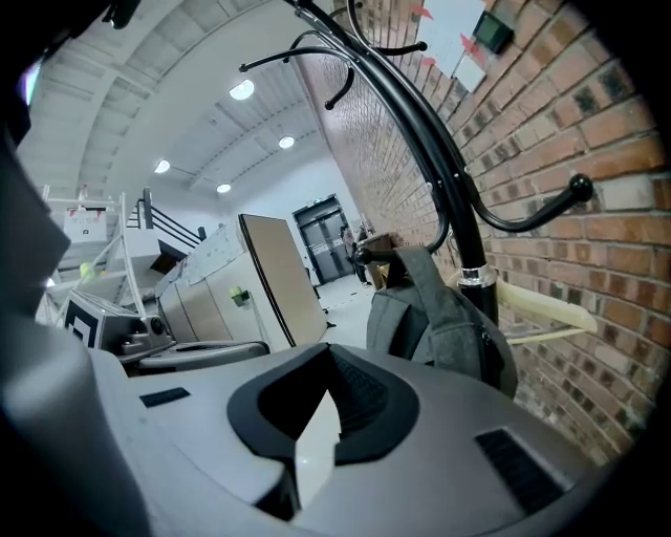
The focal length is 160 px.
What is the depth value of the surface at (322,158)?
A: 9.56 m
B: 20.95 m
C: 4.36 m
C
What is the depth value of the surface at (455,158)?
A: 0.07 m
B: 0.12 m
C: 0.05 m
B
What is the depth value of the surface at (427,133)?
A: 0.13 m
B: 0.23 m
A
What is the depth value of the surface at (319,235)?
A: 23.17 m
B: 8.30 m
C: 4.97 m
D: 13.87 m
C
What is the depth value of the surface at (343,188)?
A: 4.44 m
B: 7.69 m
A
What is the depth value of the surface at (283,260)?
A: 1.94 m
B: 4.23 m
A
